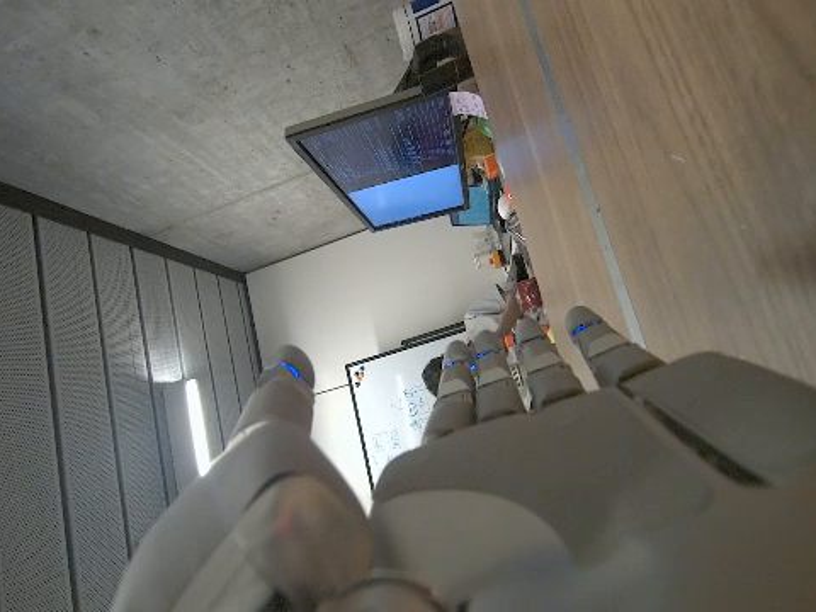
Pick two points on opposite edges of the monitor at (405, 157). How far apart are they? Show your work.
Actual span ~ 36.0 cm
Endpoints: (325, 181), (459, 142)
Span in pixels = sqrt((459 - 325)**2 + (181 - 142)**2) = 140 px
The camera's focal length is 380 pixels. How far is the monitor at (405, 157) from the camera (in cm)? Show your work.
Depth = focal length * actual span / span in pixels = 380 * 36.0 / 140 = 97.7 cm
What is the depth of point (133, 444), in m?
1.540
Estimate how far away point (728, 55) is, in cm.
12.5
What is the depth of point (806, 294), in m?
0.120
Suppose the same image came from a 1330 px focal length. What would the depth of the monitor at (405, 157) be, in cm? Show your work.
Depth = focal length * actual span / span in pixels = 1330 * 36.0 / 140 = 342.0 cm
